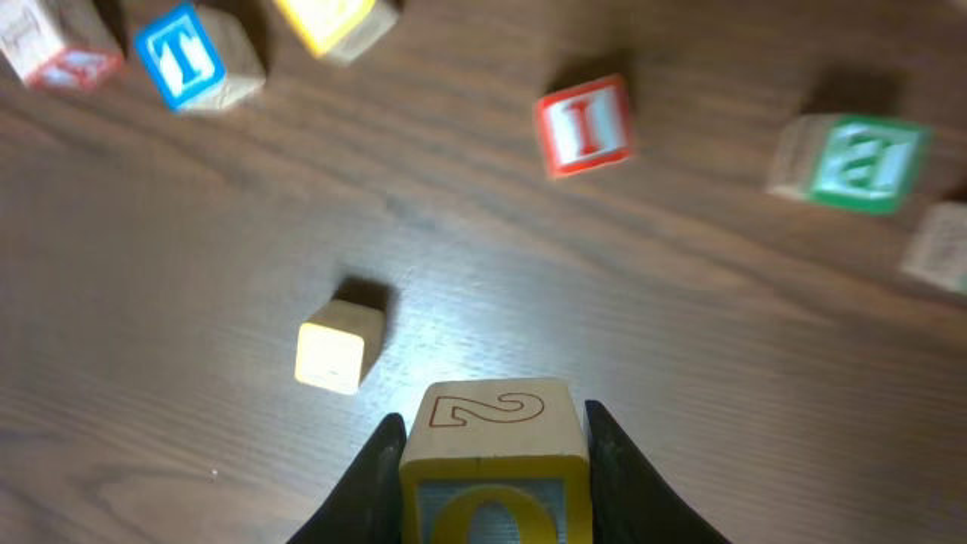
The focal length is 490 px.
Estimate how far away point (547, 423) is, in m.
0.082
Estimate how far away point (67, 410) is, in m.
0.295
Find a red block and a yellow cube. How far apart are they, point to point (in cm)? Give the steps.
Red block: at (582, 114), depth ≈ 17.6 cm
Yellow cube: at (340, 334), depth ≈ 21.7 cm
Difference across the image ≈ 13.0 cm
Depth difference = 21.7 − 17.6 = 4.1 cm
Total distance = √(difference across the image² + depth difference²) = √(13.0² + 4.1²) = 13.6 cm
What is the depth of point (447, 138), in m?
0.215
